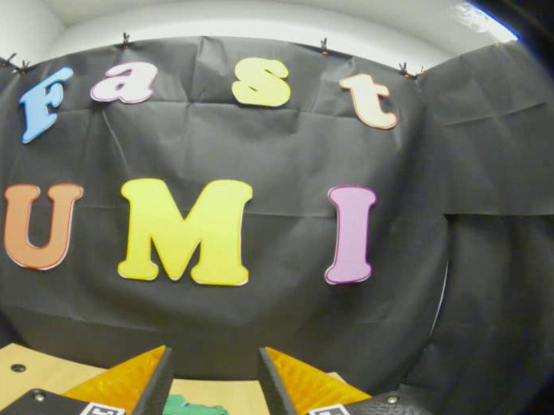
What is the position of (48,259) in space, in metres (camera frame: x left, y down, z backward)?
(0.632, 0.152, -0.501)

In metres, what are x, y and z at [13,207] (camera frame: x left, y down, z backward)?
(0.778, -0.033, -0.475)

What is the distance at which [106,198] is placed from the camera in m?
0.613

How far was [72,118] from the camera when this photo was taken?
0.611m

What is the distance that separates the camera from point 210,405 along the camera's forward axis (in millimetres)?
449

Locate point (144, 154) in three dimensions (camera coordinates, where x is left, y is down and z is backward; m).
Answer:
(0.373, -0.187, -0.669)

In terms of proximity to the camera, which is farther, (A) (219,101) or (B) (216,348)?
(A) (219,101)

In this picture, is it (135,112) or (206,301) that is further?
(135,112)

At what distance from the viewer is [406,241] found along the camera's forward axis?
2.627ft

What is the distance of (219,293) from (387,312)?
0.561 m

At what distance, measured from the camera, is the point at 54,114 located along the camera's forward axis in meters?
0.605

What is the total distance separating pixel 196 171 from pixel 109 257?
373 mm

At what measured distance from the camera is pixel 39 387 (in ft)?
0.892

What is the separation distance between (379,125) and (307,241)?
0.597 metres

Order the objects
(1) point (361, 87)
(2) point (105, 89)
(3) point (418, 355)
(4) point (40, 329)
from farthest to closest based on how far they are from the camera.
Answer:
(1) point (361, 87) > (3) point (418, 355) > (2) point (105, 89) > (4) point (40, 329)

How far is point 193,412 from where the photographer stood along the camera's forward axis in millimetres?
400

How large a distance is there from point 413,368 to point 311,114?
1133 mm

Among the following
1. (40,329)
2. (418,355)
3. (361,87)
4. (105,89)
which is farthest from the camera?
(361,87)

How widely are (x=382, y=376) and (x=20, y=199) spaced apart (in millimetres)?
1414

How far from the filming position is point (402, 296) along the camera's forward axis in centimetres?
76.6

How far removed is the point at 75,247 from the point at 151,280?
9.95 inches

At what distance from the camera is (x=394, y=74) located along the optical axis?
40.81 inches

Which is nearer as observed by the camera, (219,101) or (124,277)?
(124,277)
